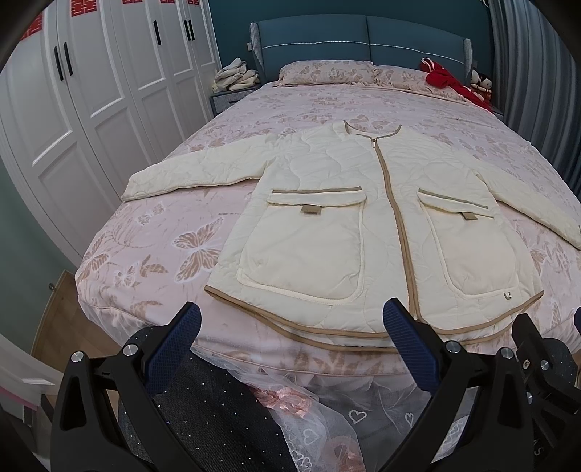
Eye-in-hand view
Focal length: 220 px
Pixel (x=344, y=322) has a depth from the camera of 22 cm.
In this image, the depth of pixel (x=309, y=76) is roughly 120 cm.
The z-distance from the camera to pixel (x=242, y=91) is 155 cm.
Between pixel (x=195, y=152) and pixel (x=215, y=359), the one more in the foreground is pixel (x=215, y=359).
Pixel (x=183, y=293) is at a depth of 28 cm.
Relative to the camera, pixel (x=382, y=180) sits at a depth of 38 cm.
